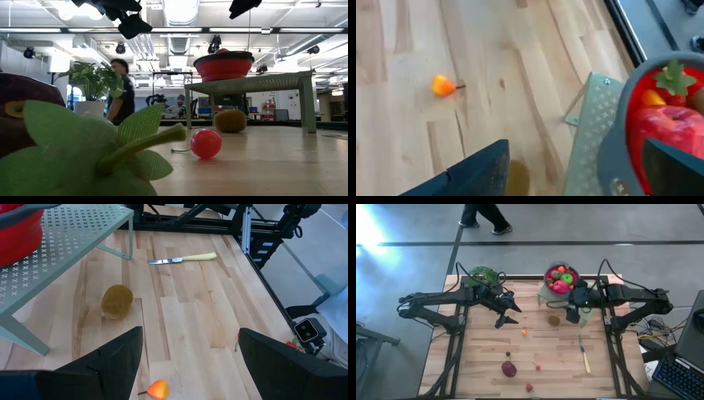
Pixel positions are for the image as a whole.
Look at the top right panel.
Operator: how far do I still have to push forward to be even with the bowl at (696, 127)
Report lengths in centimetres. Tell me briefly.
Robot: Approximately 7.8 centimetres.
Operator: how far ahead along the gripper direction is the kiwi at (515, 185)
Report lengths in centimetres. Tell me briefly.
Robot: 19.2 centimetres more.
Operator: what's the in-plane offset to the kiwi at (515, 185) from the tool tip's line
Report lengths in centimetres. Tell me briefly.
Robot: 7.1 centimetres left and 16.6 centimetres down.
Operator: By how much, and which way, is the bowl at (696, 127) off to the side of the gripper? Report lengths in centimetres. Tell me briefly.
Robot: Maybe 9.6 centimetres right.
